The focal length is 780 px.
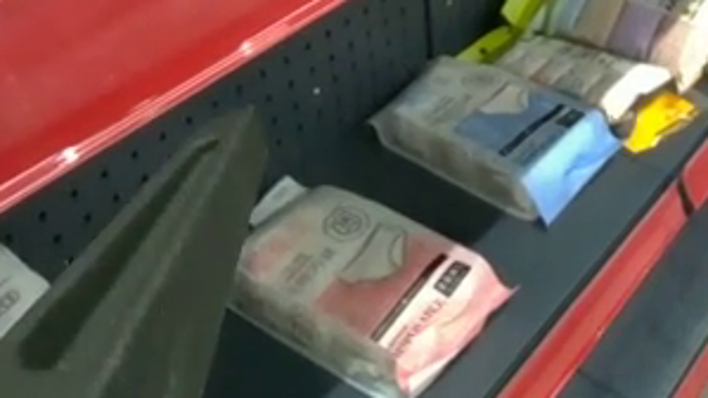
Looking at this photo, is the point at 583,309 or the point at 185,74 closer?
the point at 185,74

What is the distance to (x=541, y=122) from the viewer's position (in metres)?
0.69

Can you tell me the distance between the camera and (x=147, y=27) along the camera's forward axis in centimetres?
19.7

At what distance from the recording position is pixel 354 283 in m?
0.61

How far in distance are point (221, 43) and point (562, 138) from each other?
51.7cm

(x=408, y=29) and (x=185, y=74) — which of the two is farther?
(x=408, y=29)

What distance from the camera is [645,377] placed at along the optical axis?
38.46 inches

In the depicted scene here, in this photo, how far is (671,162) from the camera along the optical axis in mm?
700

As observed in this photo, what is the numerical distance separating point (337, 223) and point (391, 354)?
0.452ft

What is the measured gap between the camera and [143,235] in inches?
4.19

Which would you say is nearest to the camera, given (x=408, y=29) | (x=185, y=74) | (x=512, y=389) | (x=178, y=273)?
(x=178, y=273)

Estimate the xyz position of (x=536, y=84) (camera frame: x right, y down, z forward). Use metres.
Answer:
(0.177, -0.112, 0.738)

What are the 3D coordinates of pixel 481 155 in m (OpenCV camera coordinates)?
(0.113, -0.038, 0.677)

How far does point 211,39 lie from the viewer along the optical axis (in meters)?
0.21

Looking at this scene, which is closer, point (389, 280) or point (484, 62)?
point (389, 280)

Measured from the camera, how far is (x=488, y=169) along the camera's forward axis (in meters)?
0.67

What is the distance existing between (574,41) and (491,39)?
0.10m

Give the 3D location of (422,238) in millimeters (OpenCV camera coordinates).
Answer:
(55, 31, 620)

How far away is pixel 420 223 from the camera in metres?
0.69

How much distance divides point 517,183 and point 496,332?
0.431 ft

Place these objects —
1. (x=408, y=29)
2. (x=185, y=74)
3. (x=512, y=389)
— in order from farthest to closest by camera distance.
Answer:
(x=408, y=29)
(x=512, y=389)
(x=185, y=74)

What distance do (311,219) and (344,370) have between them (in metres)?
0.14

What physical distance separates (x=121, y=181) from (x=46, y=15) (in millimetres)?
482
